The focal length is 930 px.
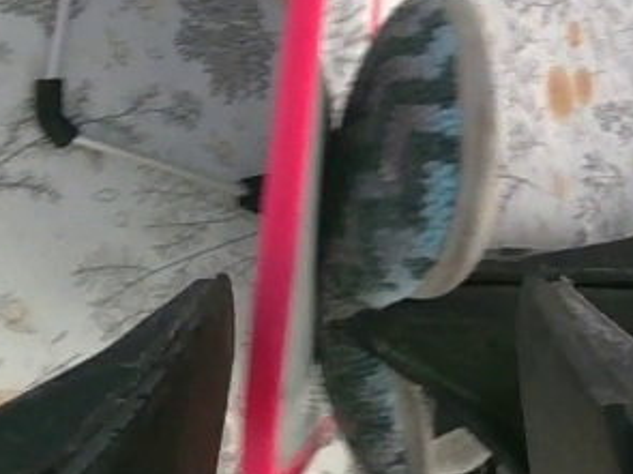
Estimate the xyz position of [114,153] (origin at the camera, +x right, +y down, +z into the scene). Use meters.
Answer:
(-0.077, -0.033, 0.364)

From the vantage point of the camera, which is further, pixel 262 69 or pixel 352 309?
pixel 262 69

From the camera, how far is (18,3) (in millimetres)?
335

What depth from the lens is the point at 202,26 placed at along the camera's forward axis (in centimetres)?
39.9

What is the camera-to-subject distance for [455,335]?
0.713 ft

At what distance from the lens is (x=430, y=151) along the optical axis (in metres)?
0.18

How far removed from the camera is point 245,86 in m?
0.42

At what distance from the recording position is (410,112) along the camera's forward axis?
0.19m

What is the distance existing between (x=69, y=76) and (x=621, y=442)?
30.5cm

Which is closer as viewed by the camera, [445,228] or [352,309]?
[445,228]

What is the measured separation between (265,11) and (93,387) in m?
0.35

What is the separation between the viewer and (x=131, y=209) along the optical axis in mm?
370

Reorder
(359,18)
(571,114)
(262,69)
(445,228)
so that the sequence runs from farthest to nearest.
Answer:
(571,114) > (359,18) > (262,69) > (445,228)

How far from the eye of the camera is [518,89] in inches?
23.41

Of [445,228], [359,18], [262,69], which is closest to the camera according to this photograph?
[445,228]

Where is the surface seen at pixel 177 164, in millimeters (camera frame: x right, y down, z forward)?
(-56, -31, 387)

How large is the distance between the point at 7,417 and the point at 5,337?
25.0 cm

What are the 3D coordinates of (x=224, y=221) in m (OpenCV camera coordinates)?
(-0.039, -0.007, 0.405)

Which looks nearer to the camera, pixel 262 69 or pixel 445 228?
pixel 445 228

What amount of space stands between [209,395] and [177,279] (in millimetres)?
272

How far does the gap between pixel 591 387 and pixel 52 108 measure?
0.28 m

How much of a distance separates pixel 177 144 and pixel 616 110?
439mm

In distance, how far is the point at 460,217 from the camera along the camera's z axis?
0.18m
